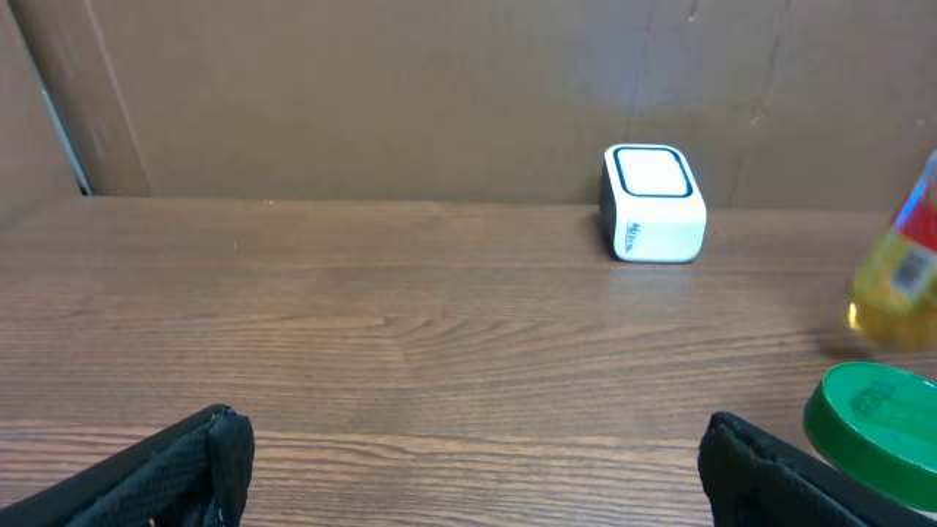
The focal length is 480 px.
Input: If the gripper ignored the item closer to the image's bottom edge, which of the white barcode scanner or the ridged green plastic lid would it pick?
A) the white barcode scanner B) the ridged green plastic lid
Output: A
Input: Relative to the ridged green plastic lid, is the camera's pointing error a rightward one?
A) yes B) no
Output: B
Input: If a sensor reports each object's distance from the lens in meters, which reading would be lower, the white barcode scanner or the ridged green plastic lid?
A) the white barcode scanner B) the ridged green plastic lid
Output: B
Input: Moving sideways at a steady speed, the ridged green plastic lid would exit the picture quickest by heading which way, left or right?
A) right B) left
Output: A
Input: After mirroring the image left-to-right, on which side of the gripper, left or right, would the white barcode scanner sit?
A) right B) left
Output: B
